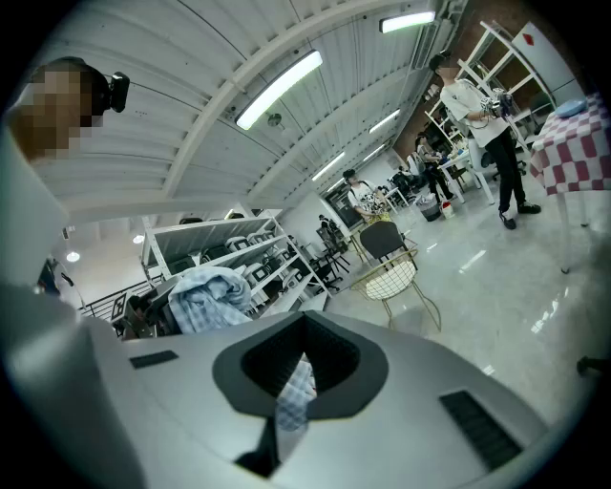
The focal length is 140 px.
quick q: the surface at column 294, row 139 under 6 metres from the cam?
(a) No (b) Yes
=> b
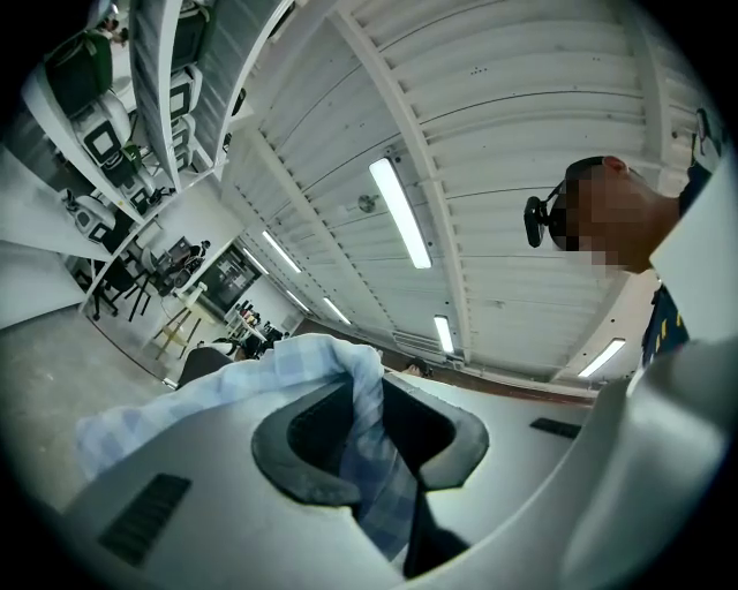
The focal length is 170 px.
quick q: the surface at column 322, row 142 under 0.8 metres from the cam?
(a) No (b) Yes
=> a
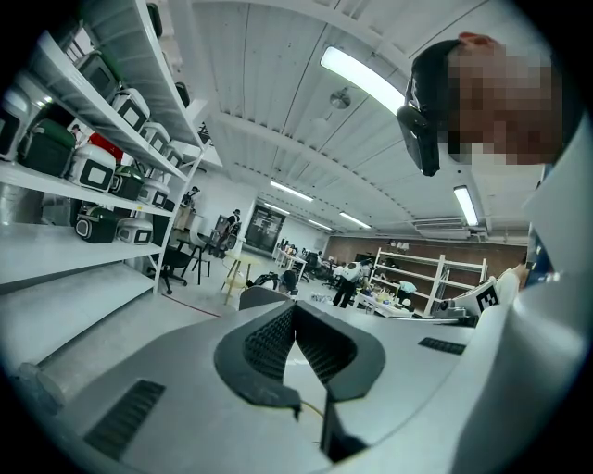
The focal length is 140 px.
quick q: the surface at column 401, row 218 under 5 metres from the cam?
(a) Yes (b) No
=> a
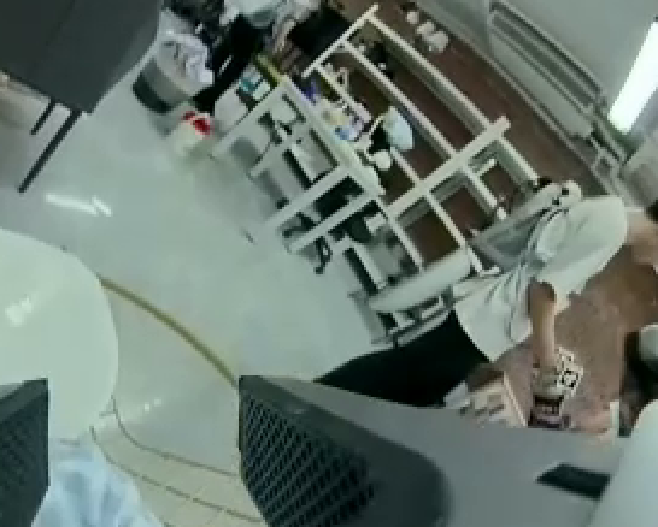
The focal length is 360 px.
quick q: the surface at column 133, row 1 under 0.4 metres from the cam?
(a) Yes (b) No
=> b
